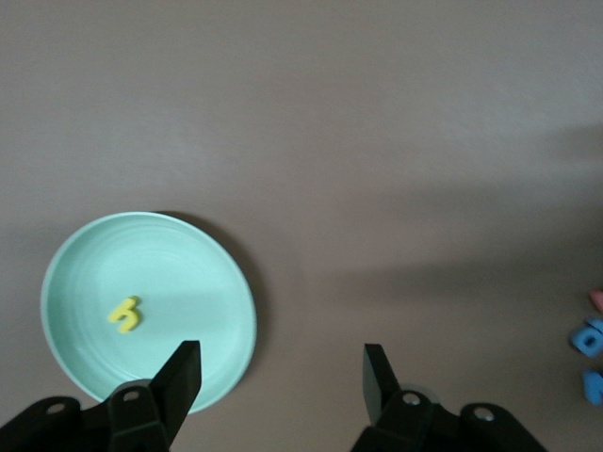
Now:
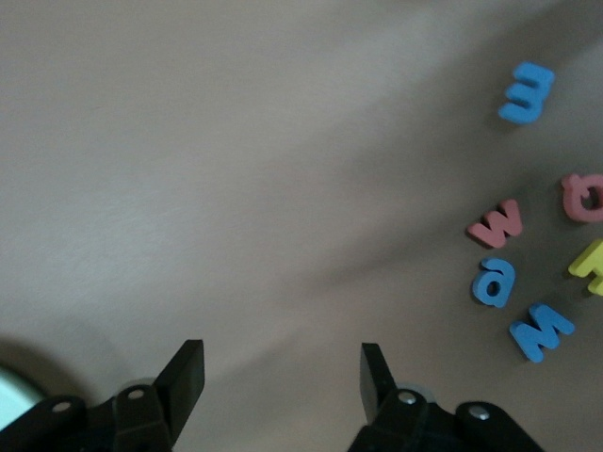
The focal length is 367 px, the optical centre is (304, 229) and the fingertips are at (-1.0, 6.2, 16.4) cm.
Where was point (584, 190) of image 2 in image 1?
out of view
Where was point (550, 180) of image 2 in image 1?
out of view
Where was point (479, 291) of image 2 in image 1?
[577, 339]
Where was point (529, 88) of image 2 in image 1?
out of view
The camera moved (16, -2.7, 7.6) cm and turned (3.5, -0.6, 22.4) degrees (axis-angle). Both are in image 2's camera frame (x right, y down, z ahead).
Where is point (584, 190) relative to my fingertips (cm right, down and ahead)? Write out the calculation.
In image 1: out of view, so can't triangulate
Depth ≈ 24.9 cm
Right of the camera ≈ 19.3 cm
Down from the camera ≈ -2.7 cm
Offset = (right, down, depth) − fingertips = (19.3, -2.7, 24.9) − (-1.0, 6.2, 16.4) = (20.3, -8.9, 8.5) cm
Would closing now pinch that exact spot? no
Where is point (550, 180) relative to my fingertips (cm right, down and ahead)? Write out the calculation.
In image 1: out of view, so can't triangulate
Depth ≈ 25.5 cm
Right of the camera ≈ 17.4 cm
Down from the camera ≈ -3.5 cm
Offset = (right, down, depth) − fingertips = (17.4, -3.5, 25.5) − (-1.0, 6.2, 16.4) = (18.4, -9.7, 9.1) cm
Would closing now pinch that exact spot? no
